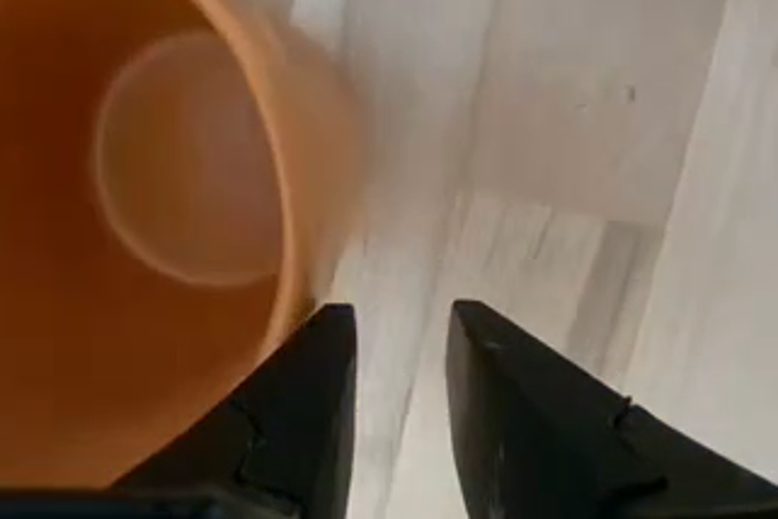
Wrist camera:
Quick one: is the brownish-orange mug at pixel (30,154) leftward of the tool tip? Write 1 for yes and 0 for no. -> 1
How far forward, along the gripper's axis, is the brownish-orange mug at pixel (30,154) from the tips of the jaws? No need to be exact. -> 6 cm.
